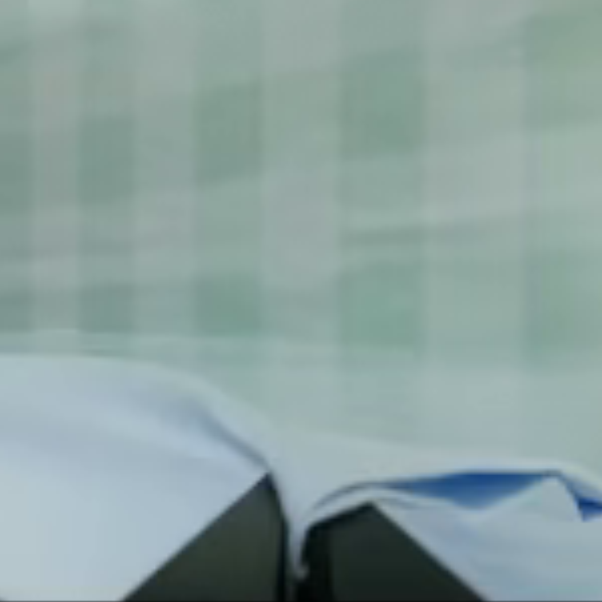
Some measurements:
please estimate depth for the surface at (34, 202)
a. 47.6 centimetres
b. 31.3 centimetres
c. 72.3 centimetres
a
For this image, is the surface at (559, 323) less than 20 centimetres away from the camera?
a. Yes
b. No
b
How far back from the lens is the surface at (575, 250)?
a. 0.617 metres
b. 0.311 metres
b
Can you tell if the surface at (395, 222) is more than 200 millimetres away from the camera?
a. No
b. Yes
b
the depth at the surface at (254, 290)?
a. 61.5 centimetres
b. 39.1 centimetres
b
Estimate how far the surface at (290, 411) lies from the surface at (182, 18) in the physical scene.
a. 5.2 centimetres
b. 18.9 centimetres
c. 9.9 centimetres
b
